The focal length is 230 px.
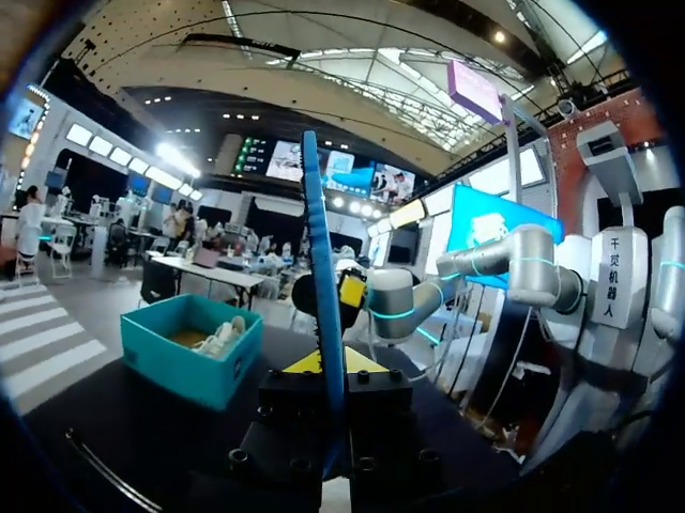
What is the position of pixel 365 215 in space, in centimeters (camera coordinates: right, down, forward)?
(75.3, -138.3, 659.4)

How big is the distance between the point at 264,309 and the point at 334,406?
8.594 feet

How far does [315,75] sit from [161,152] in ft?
14.306

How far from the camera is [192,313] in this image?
0.682 meters

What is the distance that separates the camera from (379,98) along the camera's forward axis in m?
4.155

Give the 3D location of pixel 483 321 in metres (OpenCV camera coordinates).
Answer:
(1.930, 0.799, 2.542)

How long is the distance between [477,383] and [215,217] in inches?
290.62

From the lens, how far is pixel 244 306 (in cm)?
230.6

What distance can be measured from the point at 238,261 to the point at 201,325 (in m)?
2.558

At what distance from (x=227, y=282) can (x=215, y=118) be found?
5887 mm

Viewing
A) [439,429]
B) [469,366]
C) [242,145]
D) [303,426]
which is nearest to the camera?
[303,426]

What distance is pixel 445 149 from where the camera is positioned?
4.961 metres

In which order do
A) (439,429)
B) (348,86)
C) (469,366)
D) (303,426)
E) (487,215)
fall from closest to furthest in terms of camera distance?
1. (303,426)
2. (439,429)
3. (487,215)
4. (469,366)
5. (348,86)

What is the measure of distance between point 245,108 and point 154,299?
17.893 ft

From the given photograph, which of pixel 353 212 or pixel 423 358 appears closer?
pixel 423 358

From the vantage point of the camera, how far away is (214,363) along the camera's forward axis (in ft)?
1.157

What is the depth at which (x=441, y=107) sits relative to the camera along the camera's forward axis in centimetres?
369.0

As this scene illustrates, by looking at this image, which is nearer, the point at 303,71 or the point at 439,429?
the point at 439,429

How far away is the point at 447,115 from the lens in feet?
12.734

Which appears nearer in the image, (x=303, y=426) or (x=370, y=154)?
(x=303, y=426)

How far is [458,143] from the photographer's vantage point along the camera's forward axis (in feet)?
14.843

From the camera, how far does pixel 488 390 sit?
1.483m

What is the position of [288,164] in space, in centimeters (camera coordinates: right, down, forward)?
(-153.2, -291.2, 616.7)
